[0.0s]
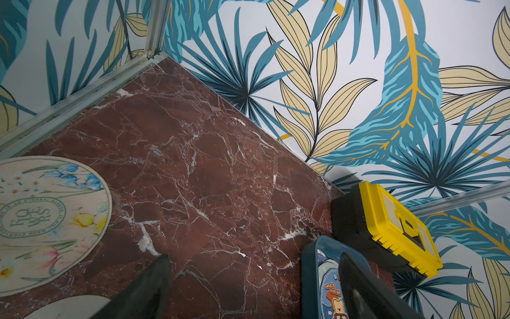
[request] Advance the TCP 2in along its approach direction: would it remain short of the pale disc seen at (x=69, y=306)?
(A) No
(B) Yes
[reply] (B) Yes
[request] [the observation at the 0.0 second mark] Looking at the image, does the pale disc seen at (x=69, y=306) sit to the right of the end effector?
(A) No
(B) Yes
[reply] (A) No
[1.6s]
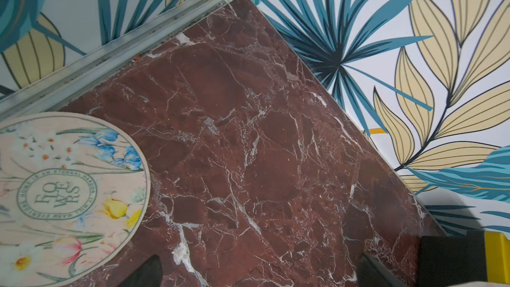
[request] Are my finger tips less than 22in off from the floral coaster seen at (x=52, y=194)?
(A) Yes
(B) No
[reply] (A) Yes
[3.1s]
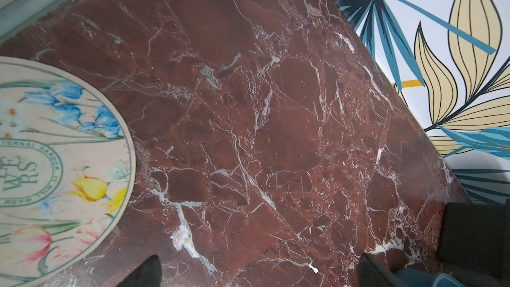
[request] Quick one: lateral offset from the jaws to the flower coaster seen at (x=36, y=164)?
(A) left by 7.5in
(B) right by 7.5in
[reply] (A) left by 7.5in
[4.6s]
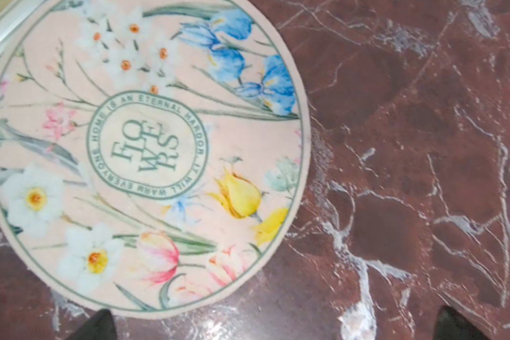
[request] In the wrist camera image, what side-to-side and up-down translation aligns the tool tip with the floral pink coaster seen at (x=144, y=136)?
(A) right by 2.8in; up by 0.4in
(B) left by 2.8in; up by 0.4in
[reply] (B) left by 2.8in; up by 0.4in
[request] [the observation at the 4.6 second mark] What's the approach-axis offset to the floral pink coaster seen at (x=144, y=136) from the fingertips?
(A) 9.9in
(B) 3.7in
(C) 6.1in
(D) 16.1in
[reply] (B) 3.7in
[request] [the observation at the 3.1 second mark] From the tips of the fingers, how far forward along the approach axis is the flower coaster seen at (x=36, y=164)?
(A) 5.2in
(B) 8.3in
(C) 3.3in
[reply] (C) 3.3in
